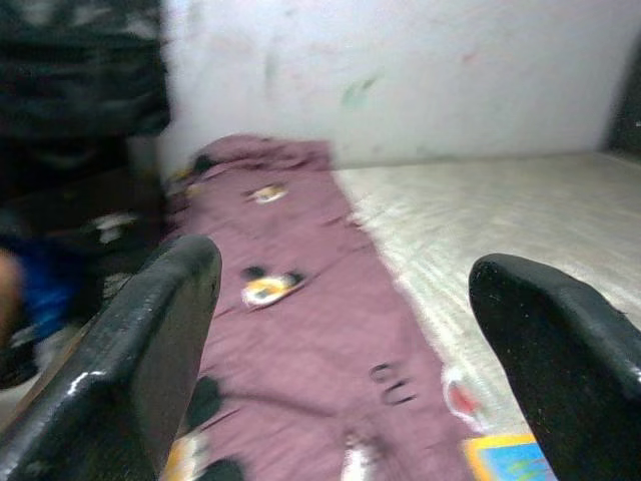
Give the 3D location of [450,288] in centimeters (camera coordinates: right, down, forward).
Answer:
(25.0, 9.7, 81.2)

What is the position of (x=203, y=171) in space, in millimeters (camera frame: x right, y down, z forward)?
(-378, -211, 1289)

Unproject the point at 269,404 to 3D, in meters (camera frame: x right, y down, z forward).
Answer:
(-0.073, 0.222, 0.548)

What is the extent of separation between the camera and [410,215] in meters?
1.116

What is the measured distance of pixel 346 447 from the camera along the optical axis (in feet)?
1.536

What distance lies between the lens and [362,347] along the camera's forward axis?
2.111 feet

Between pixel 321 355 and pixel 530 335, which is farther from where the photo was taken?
pixel 321 355

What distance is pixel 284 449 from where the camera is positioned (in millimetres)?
485

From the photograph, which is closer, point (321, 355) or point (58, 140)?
point (321, 355)

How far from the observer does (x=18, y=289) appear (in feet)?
2.322

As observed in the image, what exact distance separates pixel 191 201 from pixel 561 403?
49.15 inches

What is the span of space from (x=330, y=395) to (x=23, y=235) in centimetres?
90.4

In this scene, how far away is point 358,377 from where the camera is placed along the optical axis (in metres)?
0.586

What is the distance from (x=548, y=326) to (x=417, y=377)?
0.545 m

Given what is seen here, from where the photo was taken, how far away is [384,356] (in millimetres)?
622

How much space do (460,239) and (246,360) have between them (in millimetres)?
612

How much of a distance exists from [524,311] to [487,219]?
1.099 meters

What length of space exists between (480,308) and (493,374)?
1.929ft

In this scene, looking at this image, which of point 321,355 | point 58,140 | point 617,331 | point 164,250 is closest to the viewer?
point 617,331

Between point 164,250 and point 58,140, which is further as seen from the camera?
point 58,140

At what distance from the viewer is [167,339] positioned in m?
0.069

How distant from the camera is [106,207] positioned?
1021 mm

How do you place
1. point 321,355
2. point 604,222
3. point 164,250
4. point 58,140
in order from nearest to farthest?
point 164,250, point 321,355, point 58,140, point 604,222
